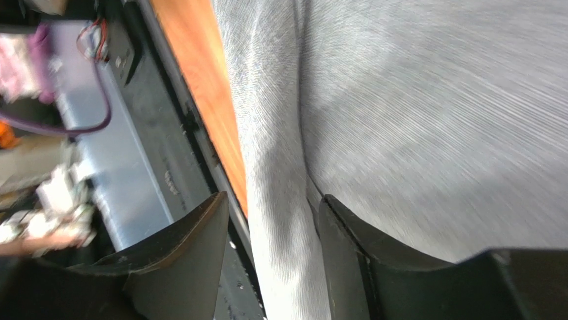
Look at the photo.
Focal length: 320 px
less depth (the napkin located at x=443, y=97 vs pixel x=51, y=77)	The napkin located at x=443, y=97
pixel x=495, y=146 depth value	11.2 cm
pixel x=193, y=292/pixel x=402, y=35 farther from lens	Pixel x=402, y=35
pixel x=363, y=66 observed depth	14.1 cm
